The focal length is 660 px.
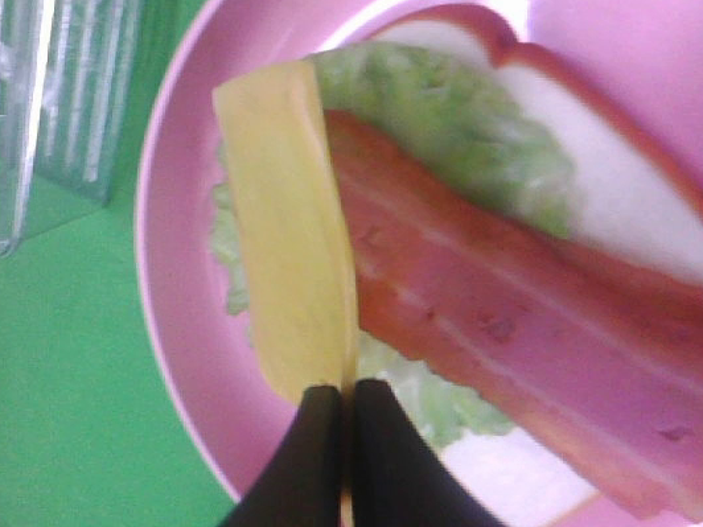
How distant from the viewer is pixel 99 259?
0.264 m

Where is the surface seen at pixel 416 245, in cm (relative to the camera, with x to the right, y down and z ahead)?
(1.6, -0.5, 16.4)

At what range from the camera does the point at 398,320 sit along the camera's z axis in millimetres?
172

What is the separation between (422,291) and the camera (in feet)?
0.547

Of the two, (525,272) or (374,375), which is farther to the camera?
(374,375)

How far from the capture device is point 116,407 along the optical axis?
28.0cm

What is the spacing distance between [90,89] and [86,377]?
122 mm

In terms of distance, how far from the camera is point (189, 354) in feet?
0.715

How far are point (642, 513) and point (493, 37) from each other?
0.122 meters

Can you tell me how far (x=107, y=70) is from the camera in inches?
9.30

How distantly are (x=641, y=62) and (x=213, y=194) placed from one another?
12.6cm

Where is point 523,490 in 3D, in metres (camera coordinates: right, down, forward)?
(0.048, 0.063, 0.186)

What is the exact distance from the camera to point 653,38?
159 mm

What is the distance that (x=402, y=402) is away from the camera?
193 mm

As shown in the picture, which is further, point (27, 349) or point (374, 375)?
point (27, 349)

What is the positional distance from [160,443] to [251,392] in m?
0.073

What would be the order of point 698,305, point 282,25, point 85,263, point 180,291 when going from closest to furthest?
1. point 698,305
2. point 282,25
3. point 180,291
4. point 85,263

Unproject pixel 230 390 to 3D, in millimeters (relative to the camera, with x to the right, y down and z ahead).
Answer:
(-41, 43, 224)

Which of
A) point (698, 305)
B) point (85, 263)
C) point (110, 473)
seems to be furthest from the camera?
point (110, 473)

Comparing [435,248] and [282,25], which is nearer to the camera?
[435,248]

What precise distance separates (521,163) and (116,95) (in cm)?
15.2

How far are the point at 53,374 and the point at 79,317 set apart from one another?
0.119 ft

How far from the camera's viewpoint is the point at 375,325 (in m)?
0.176
